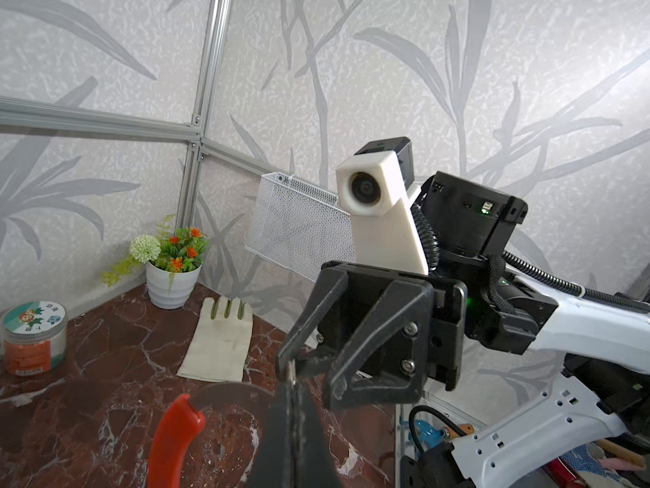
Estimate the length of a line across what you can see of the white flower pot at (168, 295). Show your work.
Real span ~ 10.6 cm
Opposite edges: (147, 284), (193, 288)
Span in the image = sqrt((193 - 147)**2 + (288 - 284)**2) = 46 px
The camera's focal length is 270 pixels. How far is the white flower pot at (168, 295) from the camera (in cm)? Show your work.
Distance from the camera = focal length * real span / span in the image = 270 * 10.6 / 46 = 62.2 cm
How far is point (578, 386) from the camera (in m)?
0.349
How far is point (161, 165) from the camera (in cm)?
69.7
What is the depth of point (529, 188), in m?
0.549
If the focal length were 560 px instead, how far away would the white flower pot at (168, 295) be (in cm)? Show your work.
Distance from the camera = focal length * real span / span in the image = 560 * 10.6 / 46 = 129.0 cm
